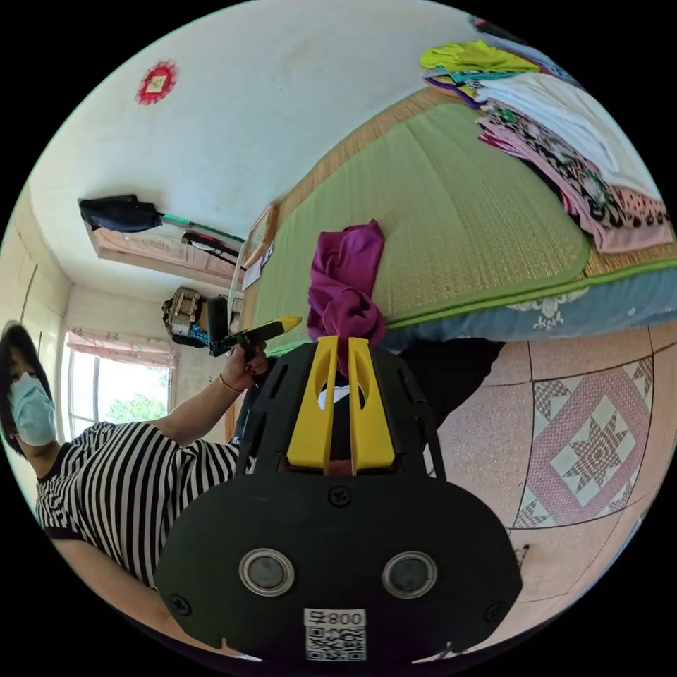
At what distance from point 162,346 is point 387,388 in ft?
10.14

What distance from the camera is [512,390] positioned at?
1.685 feet

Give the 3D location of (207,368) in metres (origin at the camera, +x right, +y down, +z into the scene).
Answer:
(-1.945, 0.371, 2.503)

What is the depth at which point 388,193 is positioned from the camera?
15.19 inches

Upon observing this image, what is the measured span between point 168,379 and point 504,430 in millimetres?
3425

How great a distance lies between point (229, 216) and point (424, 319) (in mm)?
1368

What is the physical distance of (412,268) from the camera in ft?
1.04

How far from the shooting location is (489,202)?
0.22 meters

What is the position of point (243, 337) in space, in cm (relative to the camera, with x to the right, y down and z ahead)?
(-18.6, -1.1, 35.3)

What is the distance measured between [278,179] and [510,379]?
1370 millimetres

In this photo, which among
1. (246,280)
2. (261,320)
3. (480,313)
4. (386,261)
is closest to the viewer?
(480,313)

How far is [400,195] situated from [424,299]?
271 mm

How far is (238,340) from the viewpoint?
0.35m

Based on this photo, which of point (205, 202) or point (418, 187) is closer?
point (418, 187)

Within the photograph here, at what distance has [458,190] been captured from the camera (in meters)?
0.26

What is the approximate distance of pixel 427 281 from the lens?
0.953ft

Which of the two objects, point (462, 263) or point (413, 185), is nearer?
point (462, 263)

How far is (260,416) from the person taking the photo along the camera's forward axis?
7.1 cm

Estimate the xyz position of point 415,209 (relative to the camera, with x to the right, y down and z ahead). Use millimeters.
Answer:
(150, -269, 328)

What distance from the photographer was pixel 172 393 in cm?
215.5

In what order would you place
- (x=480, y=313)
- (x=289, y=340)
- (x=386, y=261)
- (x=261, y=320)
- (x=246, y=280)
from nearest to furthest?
(x=480, y=313) → (x=386, y=261) → (x=289, y=340) → (x=261, y=320) → (x=246, y=280)

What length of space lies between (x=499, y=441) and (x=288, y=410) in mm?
797

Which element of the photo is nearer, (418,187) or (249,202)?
(418,187)
